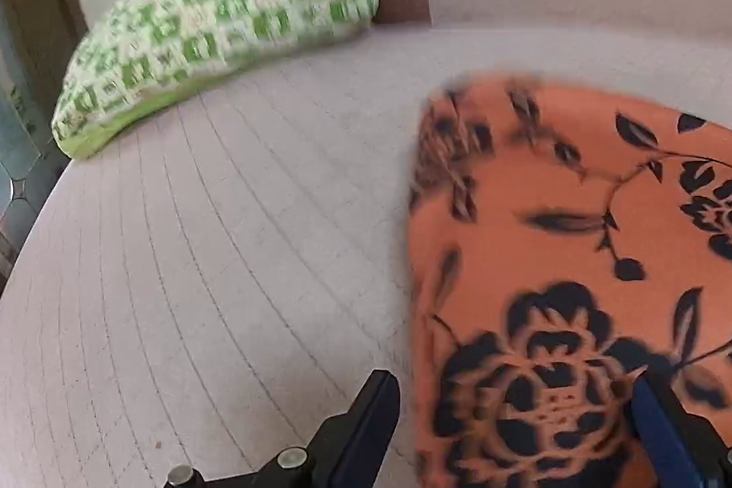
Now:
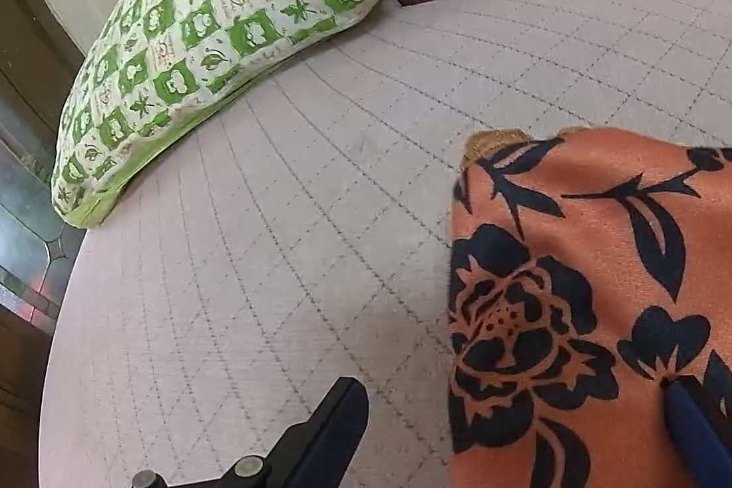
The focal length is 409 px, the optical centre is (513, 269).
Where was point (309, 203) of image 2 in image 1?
[308, 144]
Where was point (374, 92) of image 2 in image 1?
[359, 85]
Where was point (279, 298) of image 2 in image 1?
[283, 195]
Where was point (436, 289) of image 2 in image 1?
[396, 189]
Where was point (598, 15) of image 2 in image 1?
[521, 54]
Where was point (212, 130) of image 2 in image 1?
[218, 95]
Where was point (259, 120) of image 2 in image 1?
[263, 93]
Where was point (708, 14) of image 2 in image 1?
[600, 59]
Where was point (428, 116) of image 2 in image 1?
[397, 103]
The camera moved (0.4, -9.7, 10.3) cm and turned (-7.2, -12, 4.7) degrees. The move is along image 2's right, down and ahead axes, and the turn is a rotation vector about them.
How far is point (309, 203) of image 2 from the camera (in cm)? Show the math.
Same point in image 1: (308, 144)
Lens distortion: too large to triangulate
Depth by eye ≈ 22.5 cm
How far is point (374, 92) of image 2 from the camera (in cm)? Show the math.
Same point in image 1: (359, 85)
Lens distortion: too large to triangulate
Depth by eye ≈ 26.9 cm
